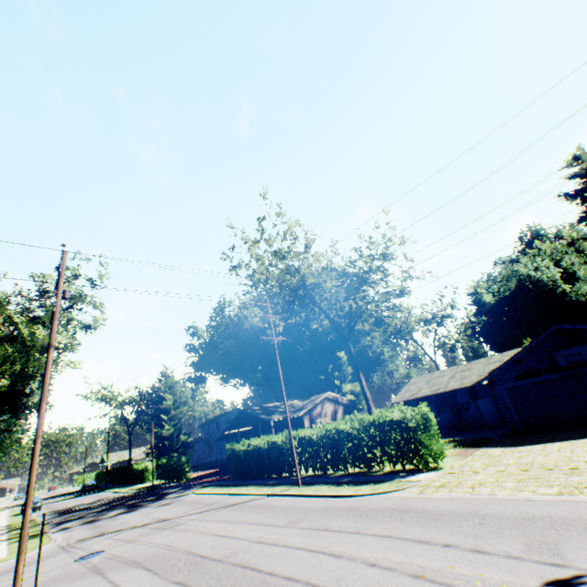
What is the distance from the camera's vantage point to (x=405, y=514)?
30.9ft

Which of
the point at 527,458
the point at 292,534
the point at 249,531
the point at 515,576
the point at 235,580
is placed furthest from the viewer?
the point at 527,458

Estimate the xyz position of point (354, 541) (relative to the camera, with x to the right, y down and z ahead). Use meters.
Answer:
(1.71, 6.95, 8.22)

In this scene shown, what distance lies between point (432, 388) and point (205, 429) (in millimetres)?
61347

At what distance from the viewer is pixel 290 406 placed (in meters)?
39.9

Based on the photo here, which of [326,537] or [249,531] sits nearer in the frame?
[326,537]

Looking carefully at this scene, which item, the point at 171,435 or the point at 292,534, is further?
the point at 171,435

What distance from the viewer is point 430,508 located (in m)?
9.42

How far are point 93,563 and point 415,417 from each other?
1500 cm

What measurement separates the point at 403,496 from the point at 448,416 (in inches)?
759

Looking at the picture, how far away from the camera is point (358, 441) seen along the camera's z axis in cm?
1723

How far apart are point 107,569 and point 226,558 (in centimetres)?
490

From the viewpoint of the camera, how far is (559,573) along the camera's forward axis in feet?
16.9

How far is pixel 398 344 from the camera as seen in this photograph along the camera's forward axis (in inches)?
2913

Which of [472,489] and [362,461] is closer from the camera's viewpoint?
[472,489]

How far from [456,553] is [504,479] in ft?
18.8

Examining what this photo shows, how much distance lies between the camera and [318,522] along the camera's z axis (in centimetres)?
1047

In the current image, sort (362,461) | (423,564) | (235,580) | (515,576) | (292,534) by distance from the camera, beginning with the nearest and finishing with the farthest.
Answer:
(515,576)
(423,564)
(235,580)
(292,534)
(362,461)

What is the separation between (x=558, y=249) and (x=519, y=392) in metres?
49.2

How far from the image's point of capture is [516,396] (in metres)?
19.7

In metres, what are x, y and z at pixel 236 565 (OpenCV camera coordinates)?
(-1.63, 7.75, 8.36)

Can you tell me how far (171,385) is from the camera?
55125mm

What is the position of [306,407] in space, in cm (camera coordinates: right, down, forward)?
(171, 1465, 3766)
